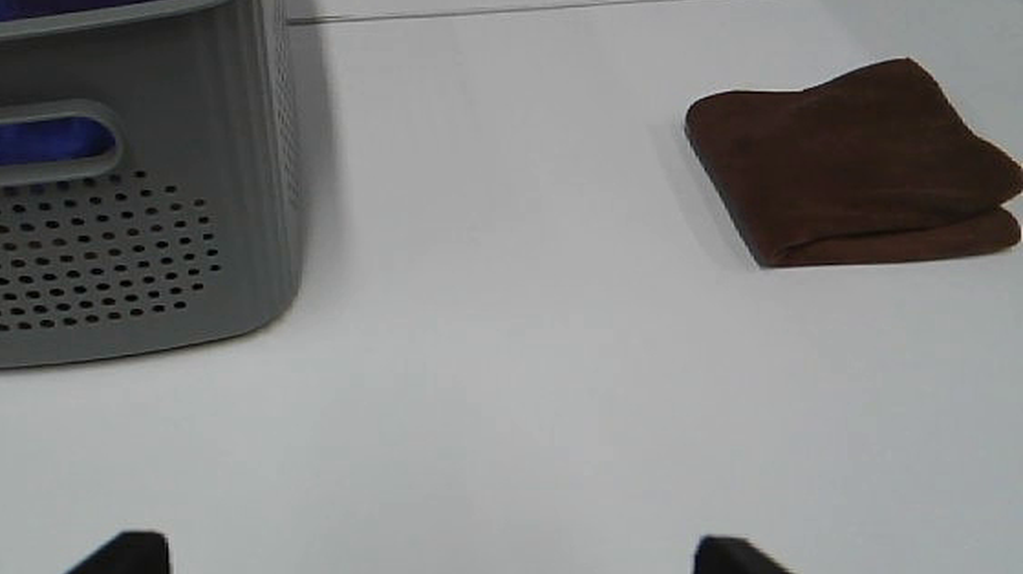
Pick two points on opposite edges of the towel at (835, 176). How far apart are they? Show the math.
Real span ~ 16.9 cm
Edges: (723, 198), (992, 146)
Apparent span = sqrt((992 - 723)**2 + (198 - 146)**2) = 274 px
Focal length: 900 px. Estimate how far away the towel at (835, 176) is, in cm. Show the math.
Depth = focal length * real span / apparent span = 900 * 16.9 / 274 = 55.5 cm
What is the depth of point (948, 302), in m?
0.502
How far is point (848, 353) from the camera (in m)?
0.477
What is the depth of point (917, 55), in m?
0.665
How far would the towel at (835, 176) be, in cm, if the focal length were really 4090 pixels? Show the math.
Depth = focal length * real span / apparent span = 4090 * 16.9 / 274 = 252.3 cm
